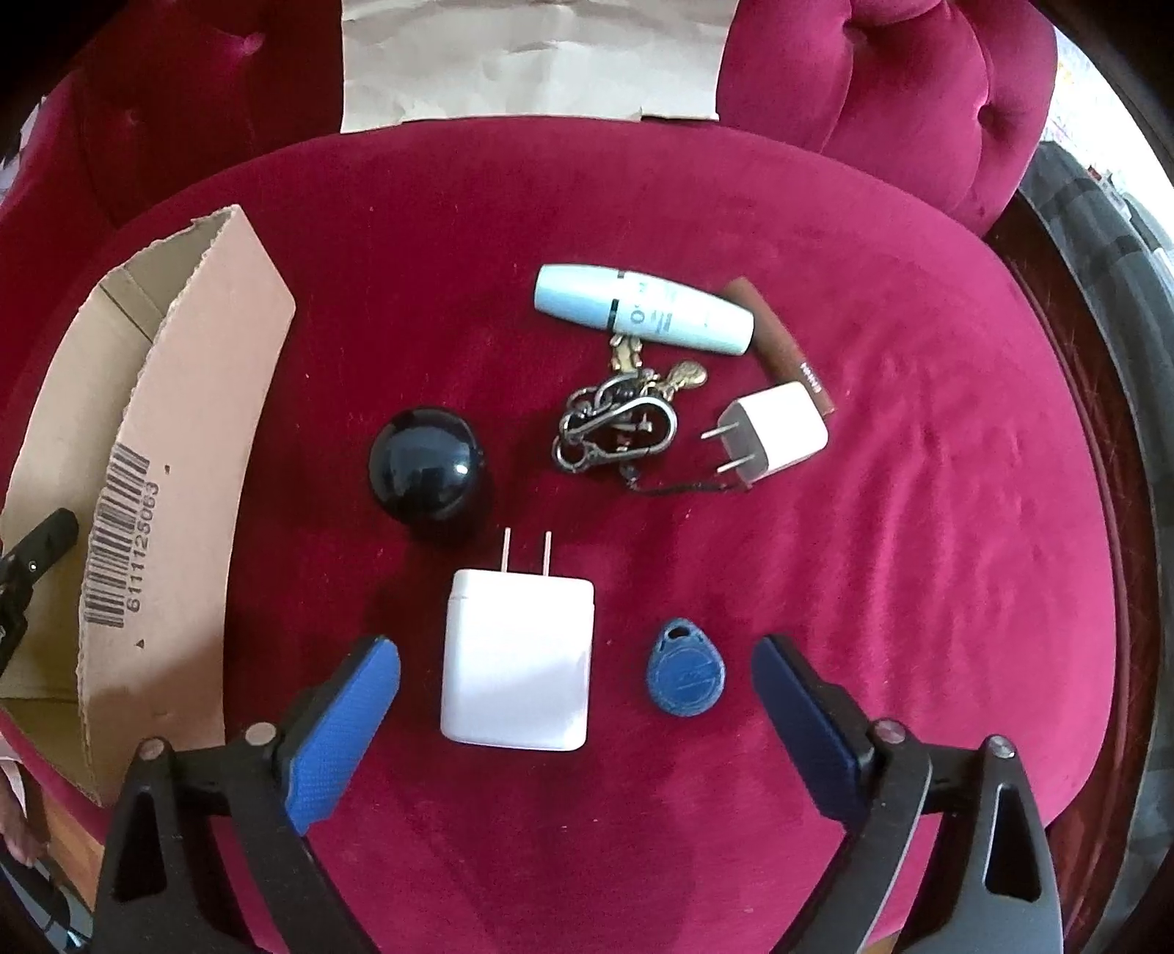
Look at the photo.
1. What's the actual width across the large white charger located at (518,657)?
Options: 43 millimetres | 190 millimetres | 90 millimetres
43 millimetres
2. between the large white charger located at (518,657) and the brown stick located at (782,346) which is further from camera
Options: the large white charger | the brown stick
the brown stick
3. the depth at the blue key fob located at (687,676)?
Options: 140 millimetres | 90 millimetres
140 millimetres
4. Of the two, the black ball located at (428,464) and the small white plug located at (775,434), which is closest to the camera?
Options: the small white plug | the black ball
the black ball
